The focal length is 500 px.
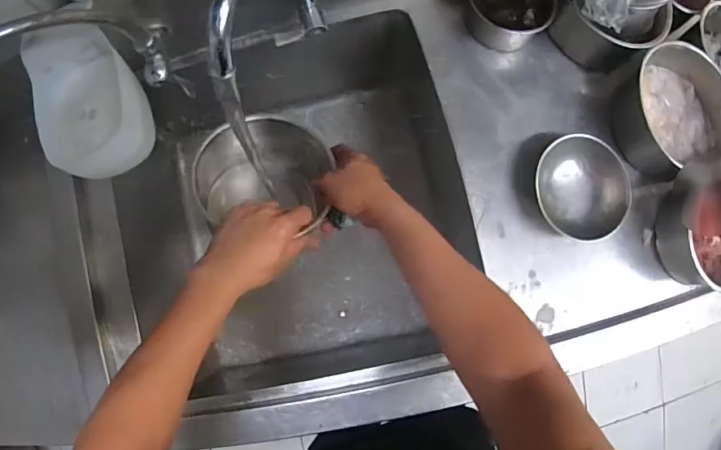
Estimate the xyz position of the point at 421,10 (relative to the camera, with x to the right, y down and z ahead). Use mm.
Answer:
(93, -297, 647)

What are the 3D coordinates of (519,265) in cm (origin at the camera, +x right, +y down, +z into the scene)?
(20.7, 4.9, 62.4)

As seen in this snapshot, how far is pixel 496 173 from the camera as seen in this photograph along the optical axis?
2.083 feet

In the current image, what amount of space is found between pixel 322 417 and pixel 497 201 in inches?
13.95

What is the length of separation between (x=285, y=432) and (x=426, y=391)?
18.2 cm

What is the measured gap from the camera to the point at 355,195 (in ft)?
1.81

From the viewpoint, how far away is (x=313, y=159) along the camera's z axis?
2.095 feet

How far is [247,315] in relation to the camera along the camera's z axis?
0.94 m

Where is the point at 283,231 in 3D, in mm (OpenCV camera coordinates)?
(-81, 7, 524)

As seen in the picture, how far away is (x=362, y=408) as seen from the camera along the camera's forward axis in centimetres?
58.8

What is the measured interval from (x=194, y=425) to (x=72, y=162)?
379 millimetres

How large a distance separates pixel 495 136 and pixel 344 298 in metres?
0.43

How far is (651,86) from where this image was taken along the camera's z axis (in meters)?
0.58

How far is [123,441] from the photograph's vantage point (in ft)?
1.10

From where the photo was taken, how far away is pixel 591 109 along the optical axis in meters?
0.63

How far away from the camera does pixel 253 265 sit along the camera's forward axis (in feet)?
1.61
